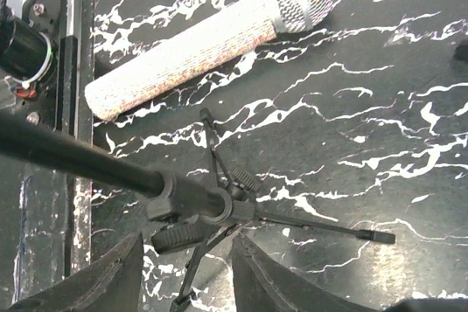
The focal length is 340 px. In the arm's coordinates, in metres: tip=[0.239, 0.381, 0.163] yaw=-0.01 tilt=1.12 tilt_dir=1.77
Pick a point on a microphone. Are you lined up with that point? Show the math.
Microphone: at (288, 8)
Going straight down, the gripper lands at: (198, 243)
Error right in the image ≈ 0.041 m
Error up in the image ≈ 0.184 m
Image right, in the arm's axes = (cos(yaw), sin(yaw)) = (cos(-0.01), sin(-0.01)) = (1.000, -0.010)
Image up, in the arm's axes = (-sin(yaw), cos(yaw)) = (0.010, 1.000)
Move = error right × image right + error up × image up = 0.041 × (1.000, -0.010) + 0.184 × (0.010, 1.000) = (0.043, 0.184) m
Goal = tip + move = (0.239, 0.381) + (0.043, 0.184) = (0.282, 0.565) m
Length of the move = √(0.043² + 0.184²) = 0.189 m
Lined up (within 0.02 m)? 0.189 ≥ 0.02, so no
